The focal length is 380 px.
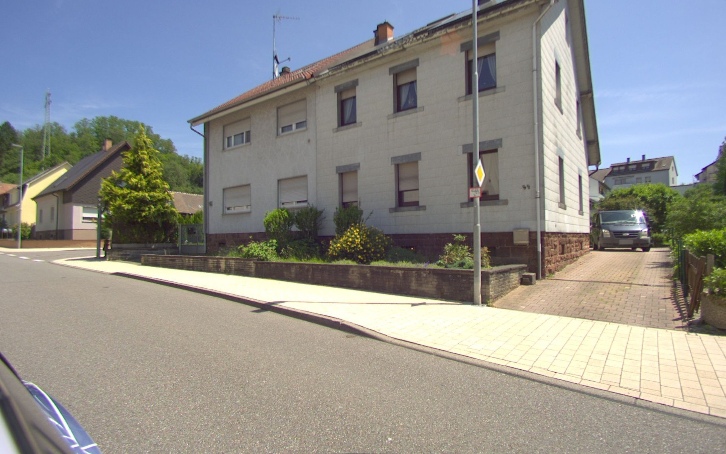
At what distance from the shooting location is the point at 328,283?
32.5ft

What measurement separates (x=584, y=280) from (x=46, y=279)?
16560 mm

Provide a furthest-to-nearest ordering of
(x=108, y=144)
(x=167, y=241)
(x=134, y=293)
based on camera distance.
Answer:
1. (x=108, y=144)
2. (x=167, y=241)
3. (x=134, y=293)

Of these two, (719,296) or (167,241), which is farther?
(167,241)

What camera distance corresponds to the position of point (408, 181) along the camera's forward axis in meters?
12.4

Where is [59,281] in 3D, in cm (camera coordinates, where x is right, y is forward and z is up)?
(-961, 1216, -174)

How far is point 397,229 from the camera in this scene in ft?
40.8

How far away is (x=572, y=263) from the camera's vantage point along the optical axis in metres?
12.6

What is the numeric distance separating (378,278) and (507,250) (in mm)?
3828

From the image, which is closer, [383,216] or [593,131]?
[383,216]

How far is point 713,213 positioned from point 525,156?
667 cm

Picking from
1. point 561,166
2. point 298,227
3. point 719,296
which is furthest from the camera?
point 298,227

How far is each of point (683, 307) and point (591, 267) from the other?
533 centimetres

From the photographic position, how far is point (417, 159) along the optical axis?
1204 centimetres

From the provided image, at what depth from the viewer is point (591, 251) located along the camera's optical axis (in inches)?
673

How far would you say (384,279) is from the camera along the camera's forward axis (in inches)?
349

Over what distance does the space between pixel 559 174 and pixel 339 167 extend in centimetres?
729

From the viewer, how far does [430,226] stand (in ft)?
38.4

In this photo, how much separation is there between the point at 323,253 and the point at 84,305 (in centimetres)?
676

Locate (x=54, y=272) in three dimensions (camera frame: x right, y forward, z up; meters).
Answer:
(-11.84, 14.75, -1.79)

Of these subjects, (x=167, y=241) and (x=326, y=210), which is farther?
(x=167, y=241)

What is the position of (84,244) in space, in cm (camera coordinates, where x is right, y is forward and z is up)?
(-2222, 3075, -149)

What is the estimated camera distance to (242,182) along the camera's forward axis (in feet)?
57.8
